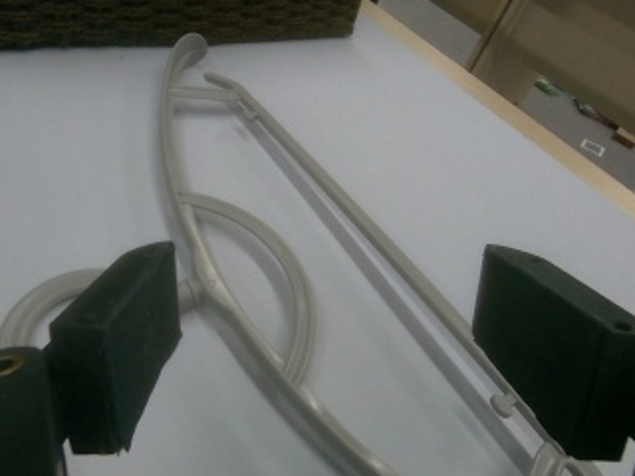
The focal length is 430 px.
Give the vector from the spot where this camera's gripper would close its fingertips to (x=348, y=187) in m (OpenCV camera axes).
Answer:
(0.020, -0.041, 0.184)

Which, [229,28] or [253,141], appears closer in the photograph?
[253,141]

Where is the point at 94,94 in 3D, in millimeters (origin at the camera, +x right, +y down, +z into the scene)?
(-154, -99, 286)

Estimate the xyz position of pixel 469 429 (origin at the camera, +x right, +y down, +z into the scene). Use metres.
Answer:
(0.069, 0.088, 0.202)

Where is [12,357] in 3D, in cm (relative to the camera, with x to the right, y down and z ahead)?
(-4.5, 1.8, 6.0)

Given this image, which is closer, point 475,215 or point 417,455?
point 417,455

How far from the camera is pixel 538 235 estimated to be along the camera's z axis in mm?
321

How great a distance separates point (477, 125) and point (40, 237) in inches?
14.37

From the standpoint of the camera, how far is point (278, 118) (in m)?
0.33

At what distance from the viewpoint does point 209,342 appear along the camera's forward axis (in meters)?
0.19

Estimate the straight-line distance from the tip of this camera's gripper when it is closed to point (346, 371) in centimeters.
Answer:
10.8

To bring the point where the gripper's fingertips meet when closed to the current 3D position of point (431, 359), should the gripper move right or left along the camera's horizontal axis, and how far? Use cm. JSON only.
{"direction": "right", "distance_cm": 5.6}

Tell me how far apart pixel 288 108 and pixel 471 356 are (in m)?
0.23

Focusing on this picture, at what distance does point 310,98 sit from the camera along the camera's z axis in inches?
14.19

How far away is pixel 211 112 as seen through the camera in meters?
0.31

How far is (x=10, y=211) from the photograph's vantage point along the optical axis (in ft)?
0.68

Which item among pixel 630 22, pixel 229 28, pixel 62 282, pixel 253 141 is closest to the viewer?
pixel 62 282

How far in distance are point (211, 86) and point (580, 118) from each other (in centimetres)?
239.5

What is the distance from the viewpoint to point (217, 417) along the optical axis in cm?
17.2

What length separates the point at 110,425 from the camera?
64mm

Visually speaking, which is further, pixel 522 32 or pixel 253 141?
pixel 522 32

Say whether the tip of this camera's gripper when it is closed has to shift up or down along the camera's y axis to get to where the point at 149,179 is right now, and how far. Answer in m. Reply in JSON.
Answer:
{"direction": "up", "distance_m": 0.041}

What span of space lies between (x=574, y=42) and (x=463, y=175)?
1429 mm

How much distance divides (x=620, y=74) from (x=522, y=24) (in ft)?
1.16

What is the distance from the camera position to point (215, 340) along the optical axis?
194mm

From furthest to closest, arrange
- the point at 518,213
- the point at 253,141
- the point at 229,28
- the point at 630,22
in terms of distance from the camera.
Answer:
the point at 630,22, the point at 229,28, the point at 518,213, the point at 253,141
